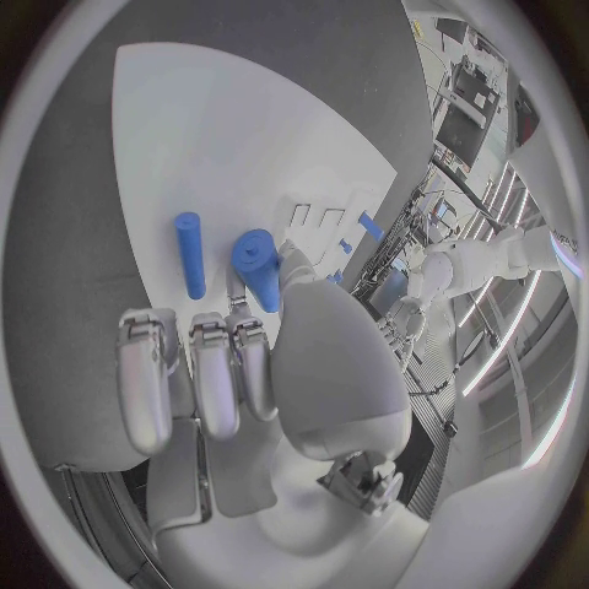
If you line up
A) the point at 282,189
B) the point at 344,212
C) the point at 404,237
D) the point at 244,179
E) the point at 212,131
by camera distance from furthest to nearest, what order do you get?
the point at 404,237 → the point at 344,212 → the point at 282,189 → the point at 244,179 → the point at 212,131

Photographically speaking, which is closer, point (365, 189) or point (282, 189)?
point (282, 189)

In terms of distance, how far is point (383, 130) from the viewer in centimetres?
14.9

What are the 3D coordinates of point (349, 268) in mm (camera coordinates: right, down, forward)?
(169, -58, 449)

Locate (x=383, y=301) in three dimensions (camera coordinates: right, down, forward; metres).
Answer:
(0.537, 0.034, 0.856)

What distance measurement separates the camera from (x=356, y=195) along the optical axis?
0.20 m

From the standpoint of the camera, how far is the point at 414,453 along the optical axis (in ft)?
2.72

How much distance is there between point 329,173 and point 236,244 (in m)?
0.10

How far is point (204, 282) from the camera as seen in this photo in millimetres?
107

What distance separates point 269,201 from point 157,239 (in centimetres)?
8.0

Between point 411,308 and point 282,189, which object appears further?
point 411,308

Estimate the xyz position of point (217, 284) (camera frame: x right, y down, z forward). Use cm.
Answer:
(-6.2, -0.7, 13.6)

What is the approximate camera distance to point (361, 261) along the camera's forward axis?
536 millimetres

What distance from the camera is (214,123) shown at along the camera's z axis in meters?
0.06

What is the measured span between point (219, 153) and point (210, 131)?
0.01m

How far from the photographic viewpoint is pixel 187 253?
0.275 ft

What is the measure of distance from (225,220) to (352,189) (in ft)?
0.53

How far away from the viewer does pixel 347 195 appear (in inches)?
7.23

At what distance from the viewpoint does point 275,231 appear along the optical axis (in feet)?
0.47

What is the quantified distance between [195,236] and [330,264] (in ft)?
0.80

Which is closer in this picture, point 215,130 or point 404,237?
point 215,130

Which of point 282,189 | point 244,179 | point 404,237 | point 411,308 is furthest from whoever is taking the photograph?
point 404,237
